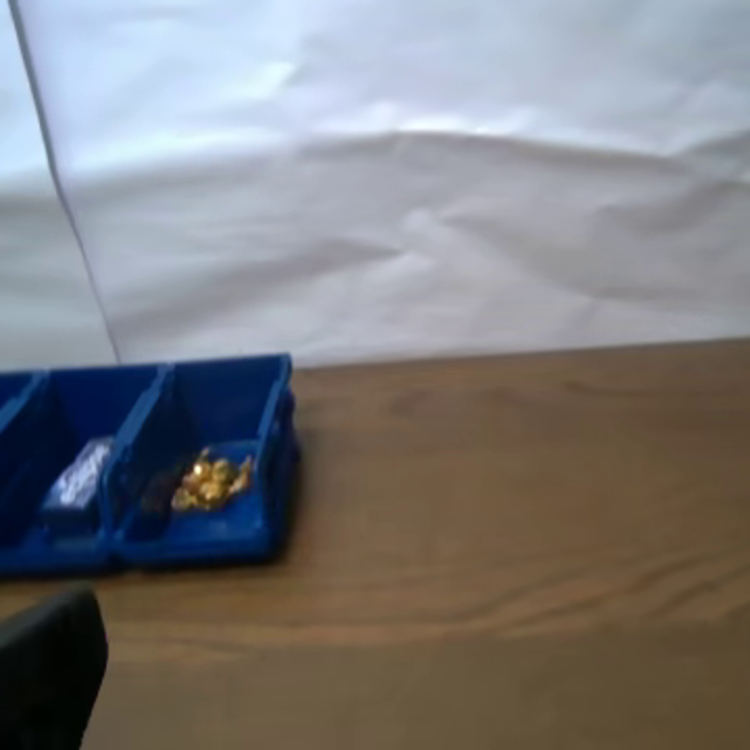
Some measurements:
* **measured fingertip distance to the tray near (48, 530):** 45 centimetres
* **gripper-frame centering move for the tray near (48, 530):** 27 centimetres to the left; 23 centimetres down
